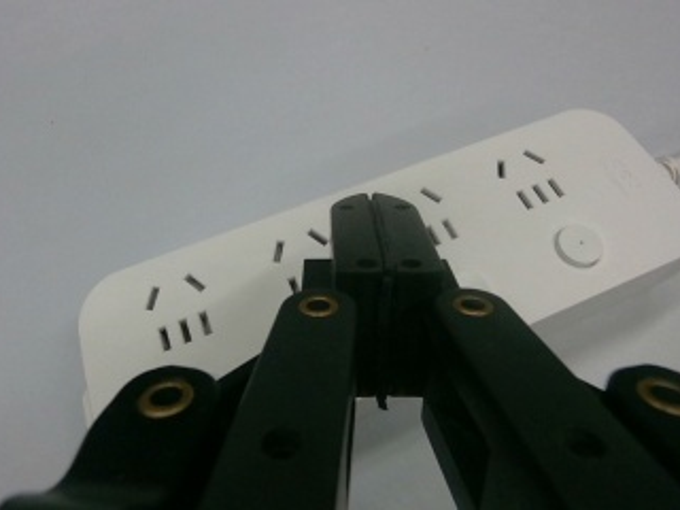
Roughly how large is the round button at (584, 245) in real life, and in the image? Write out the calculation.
Real span ≈ 1.5 cm
Opposite edges: (555, 245), (602, 245)
Span in pixels = 602 - 555 = 47 px
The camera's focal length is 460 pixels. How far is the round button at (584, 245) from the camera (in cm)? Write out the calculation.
Distance from the camera = focal length × real span / span in pixels = 460 × 1.5 / 47 = 14.7 cm
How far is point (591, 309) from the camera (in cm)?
16.0
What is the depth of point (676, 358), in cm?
16.5
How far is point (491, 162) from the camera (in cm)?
16.8
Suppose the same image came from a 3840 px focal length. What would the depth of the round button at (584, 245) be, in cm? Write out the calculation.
Distance from the camera = focal length × real span / span in pixels = 3840 × 1.5 / 47 = 122.6 cm
